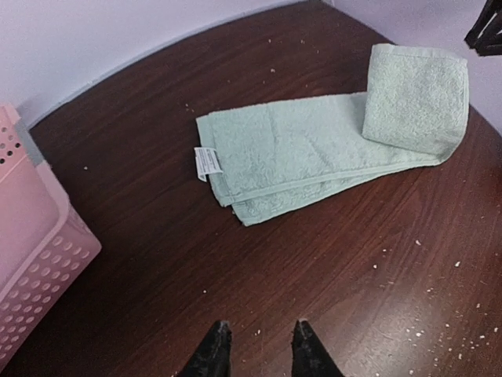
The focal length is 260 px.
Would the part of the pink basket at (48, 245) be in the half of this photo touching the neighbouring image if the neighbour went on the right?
no
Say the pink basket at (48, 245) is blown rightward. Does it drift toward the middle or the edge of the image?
the middle
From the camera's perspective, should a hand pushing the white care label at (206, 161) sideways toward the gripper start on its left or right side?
left
